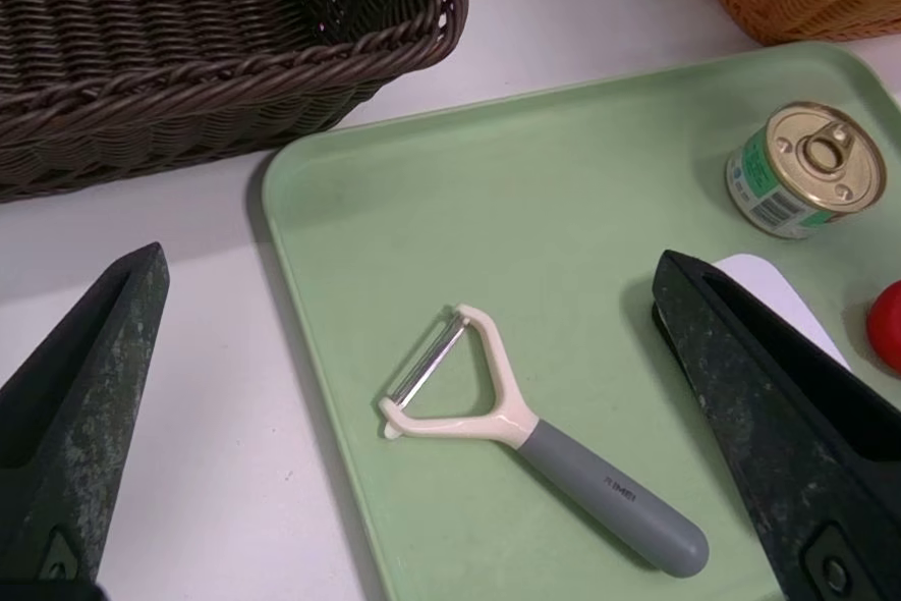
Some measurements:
Input: Measure how far the peeler near column 512, row 416 and the tin can near column 807, row 168 are from each other. Give it in mm. Digits only.
Output: 204
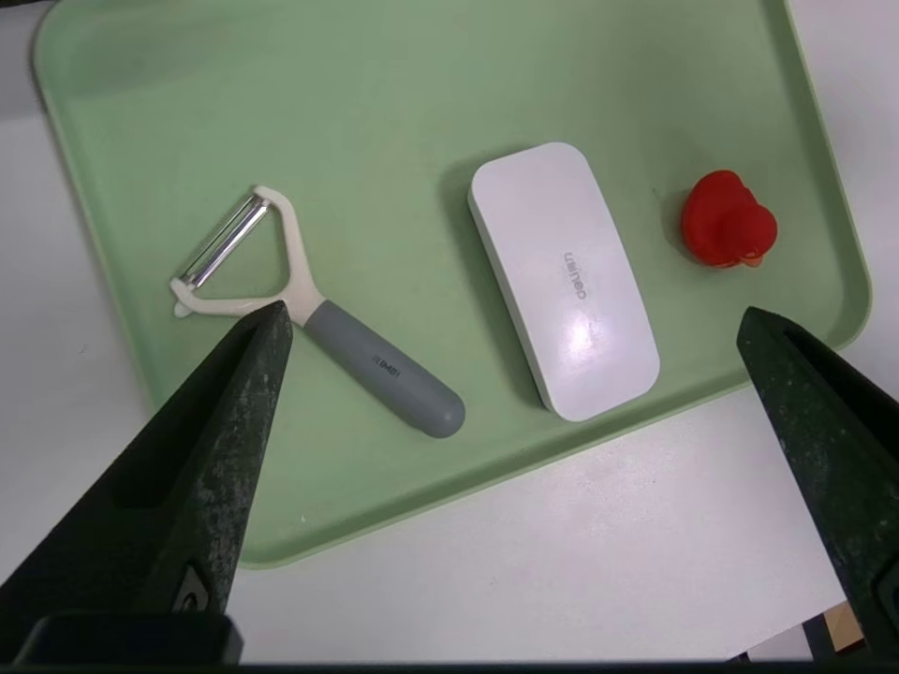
Input: Measure how far the white case near column 567, row 277 and the peeler near column 318, row 314 are from each other. Give it in mm. Digits only.
Output: 114
